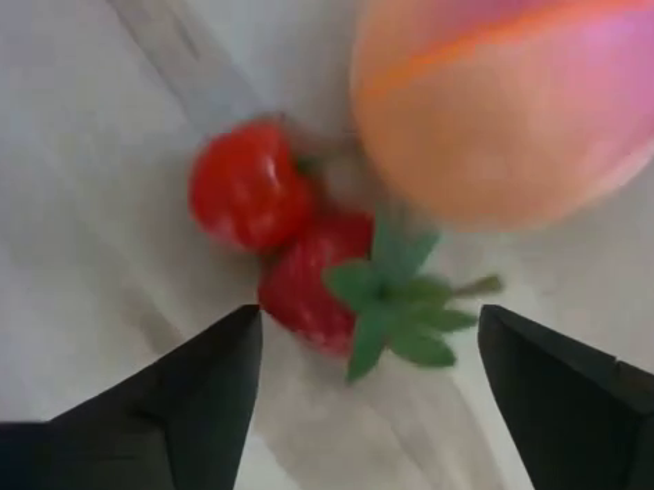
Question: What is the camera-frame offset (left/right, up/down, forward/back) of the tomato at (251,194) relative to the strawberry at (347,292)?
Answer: 19mm to the left, 20mm up and 9mm back

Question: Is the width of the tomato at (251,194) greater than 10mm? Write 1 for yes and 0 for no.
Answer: 1

